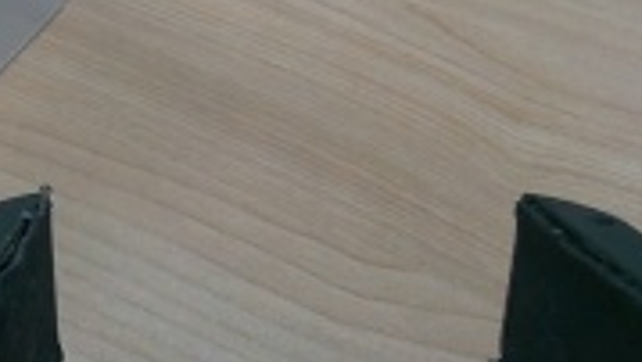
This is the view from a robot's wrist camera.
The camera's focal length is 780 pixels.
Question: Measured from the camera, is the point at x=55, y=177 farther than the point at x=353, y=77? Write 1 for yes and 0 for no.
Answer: 0

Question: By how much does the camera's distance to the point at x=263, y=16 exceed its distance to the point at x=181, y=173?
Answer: 4.2 cm

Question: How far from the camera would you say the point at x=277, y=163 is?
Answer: 21.6 cm

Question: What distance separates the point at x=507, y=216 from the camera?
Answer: 21.5 cm

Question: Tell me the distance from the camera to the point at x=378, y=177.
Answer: 21.8 cm

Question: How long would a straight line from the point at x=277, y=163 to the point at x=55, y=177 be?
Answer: 6.1 cm

